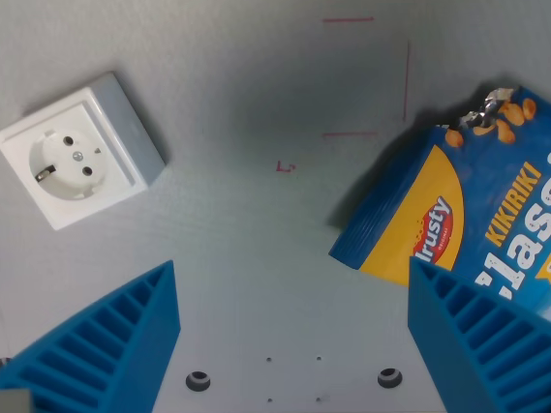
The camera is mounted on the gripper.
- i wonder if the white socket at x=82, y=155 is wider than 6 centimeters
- Yes
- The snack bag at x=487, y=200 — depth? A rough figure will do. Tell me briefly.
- In this image, the depth of the snack bag at x=487, y=200 is roughly 36 centimeters.
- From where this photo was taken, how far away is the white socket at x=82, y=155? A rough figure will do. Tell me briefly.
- The camera is separated from the white socket at x=82, y=155 by 34 centimeters.
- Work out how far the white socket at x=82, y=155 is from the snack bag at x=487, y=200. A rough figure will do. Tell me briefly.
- The white socket at x=82, y=155 and the snack bag at x=487, y=200 are 24 centimeters apart.
